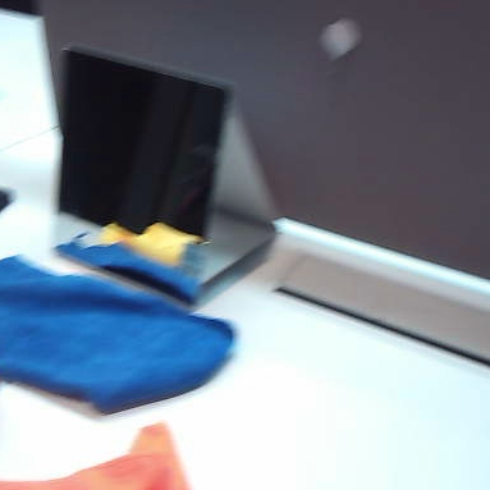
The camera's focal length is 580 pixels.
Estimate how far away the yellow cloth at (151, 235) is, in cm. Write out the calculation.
True span ≈ 3.8 cm
Edge pixels: (145, 255), (155, 223)
Span in the image = √((155 - 145)² + (255 - 223)²) = 34 px
Depth = focal length × true span / span in the image = 580 × 3.8 / 34 = 64.8 cm
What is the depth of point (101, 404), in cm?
48.7
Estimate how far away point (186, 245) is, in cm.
61.5
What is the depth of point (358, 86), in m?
0.628
